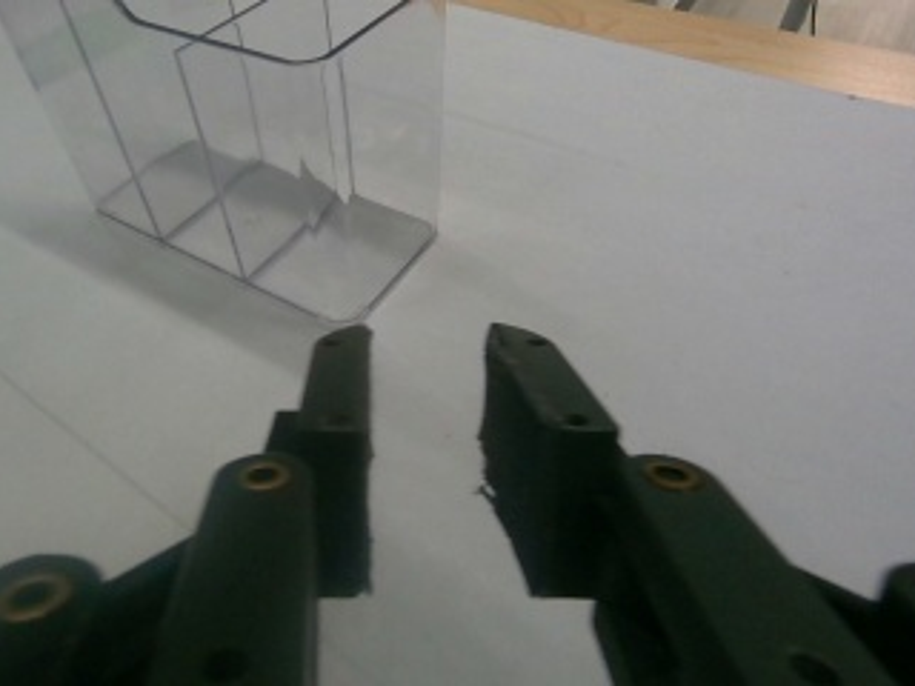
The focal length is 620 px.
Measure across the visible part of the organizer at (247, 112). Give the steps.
Physical size ≈ 12.8 cm
Opposite edges: (75, 161), (438, 161)
Apparent size = 438 − 75 = 363 px
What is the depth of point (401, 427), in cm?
17.3
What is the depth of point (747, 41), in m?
0.34
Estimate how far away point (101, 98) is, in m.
0.18
